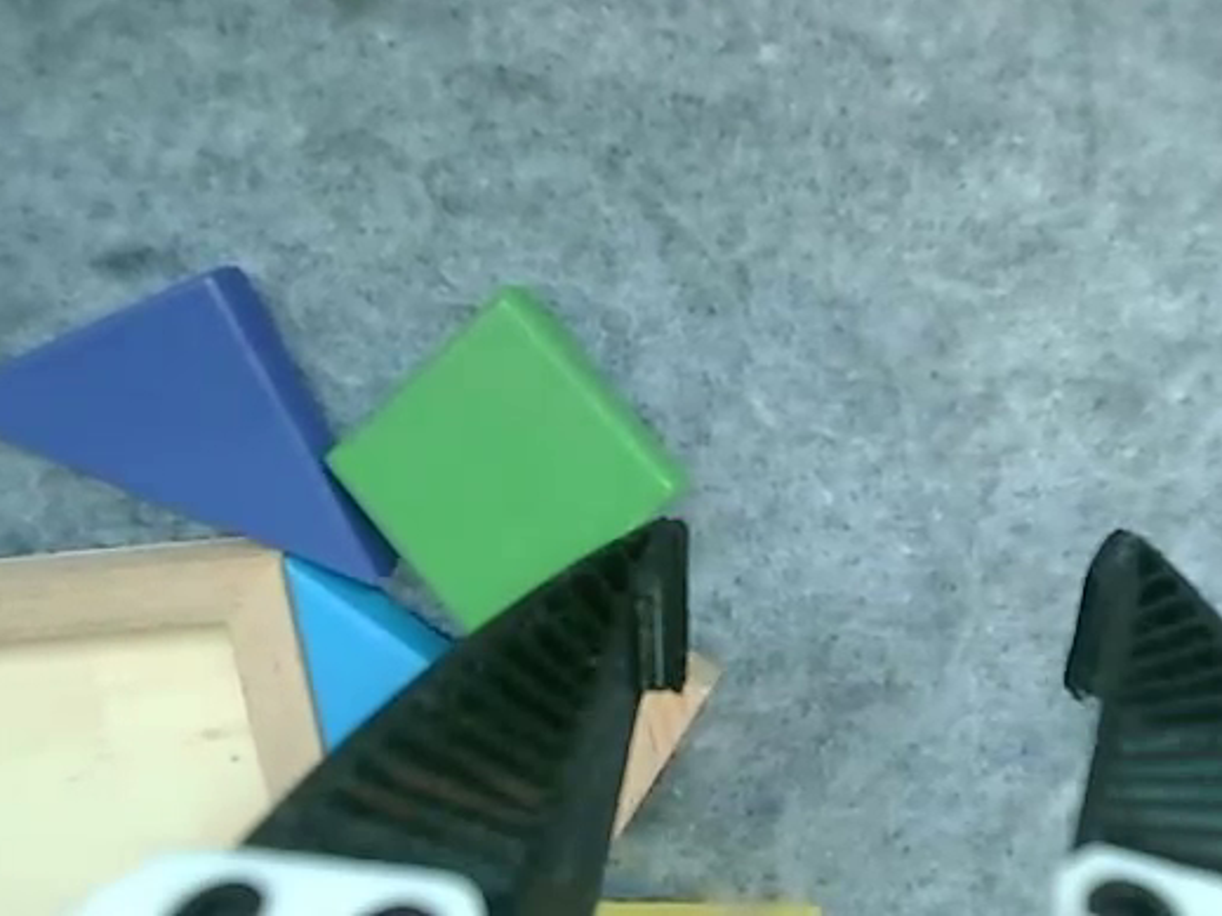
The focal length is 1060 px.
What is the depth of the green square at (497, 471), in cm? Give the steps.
Real size ≈ 3.5 cm
Endpoints: (399, 551), (604, 385)
Size in pixels = √((604 − 399)² + (551 − 385)²) = 264 px
Distance = focal length × real size / size in pixels = 1060 × 3.5 / 264 = 14.1 cm
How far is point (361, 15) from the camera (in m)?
0.139
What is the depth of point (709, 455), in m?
0.148
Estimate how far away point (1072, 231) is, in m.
0.137
